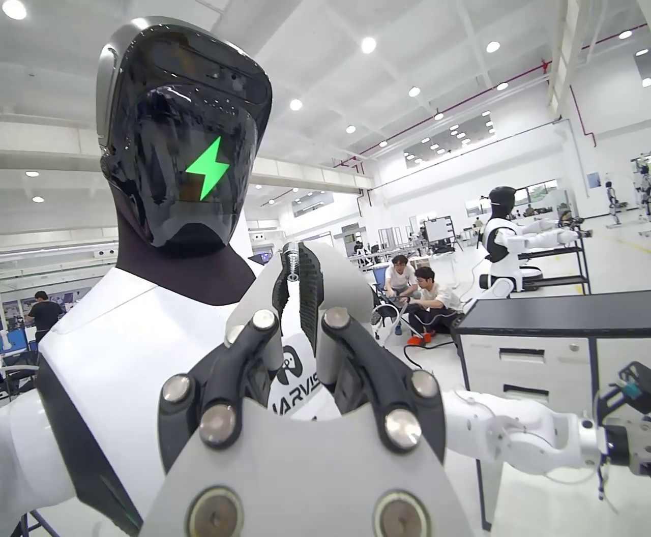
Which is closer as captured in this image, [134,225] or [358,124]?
[134,225]

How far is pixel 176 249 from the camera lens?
0.897 ft

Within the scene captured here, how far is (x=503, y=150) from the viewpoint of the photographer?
5.225 meters

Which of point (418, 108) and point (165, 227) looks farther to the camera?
point (418, 108)

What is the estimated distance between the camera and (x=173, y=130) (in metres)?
0.214

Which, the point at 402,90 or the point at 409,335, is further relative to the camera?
the point at 402,90

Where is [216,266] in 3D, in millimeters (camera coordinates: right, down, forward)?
(-116, 10, 291)

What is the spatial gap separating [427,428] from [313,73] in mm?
4945

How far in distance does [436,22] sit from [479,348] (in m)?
4.813

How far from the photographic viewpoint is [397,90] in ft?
15.420

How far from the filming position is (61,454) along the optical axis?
0.526 ft

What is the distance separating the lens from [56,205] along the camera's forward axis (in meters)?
4.486

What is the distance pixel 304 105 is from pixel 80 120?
11.931ft

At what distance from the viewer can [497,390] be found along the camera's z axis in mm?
736

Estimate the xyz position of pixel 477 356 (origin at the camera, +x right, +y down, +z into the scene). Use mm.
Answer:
(536, 322, 767)

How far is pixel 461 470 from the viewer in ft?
3.661

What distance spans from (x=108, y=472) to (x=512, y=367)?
0.943 m

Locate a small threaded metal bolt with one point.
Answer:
(291, 261)
